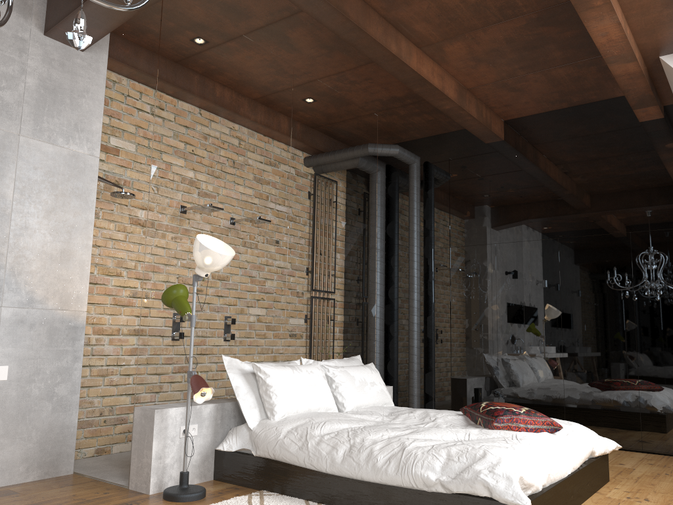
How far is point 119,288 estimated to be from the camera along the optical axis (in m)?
4.85

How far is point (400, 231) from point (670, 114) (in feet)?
9.89

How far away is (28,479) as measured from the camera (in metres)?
3.74

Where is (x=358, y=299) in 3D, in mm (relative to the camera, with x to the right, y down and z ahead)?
(219, 467, 5789)

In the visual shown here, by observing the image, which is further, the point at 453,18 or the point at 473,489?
the point at 453,18

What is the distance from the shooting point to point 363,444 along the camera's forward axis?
331 cm

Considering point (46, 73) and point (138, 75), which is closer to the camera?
point (46, 73)

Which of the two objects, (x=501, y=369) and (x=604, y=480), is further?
(x=501, y=369)

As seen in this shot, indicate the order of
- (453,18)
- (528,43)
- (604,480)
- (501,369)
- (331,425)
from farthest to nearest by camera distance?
(501,369) > (528,43) > (453,18) > (604,480) > (331,425)

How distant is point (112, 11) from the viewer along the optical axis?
3.85m

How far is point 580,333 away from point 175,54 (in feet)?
14.5

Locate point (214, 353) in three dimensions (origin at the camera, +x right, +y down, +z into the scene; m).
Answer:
(-0.89, 0.73, 4.24)

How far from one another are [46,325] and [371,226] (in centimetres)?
326

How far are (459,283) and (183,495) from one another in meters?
4.00

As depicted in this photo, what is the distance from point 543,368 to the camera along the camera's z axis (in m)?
5.83

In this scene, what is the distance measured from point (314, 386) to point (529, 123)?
3.84 meters

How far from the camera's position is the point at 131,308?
4913 mm

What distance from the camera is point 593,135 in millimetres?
5840

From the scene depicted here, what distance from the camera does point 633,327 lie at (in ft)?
17.7

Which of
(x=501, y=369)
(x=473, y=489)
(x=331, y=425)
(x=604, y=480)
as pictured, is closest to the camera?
(x=473, y=489)

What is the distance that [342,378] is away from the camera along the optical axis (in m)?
4.57

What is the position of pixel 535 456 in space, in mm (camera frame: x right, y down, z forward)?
(1067, 1088, 3117)

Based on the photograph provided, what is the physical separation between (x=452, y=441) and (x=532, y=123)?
407 centimetres
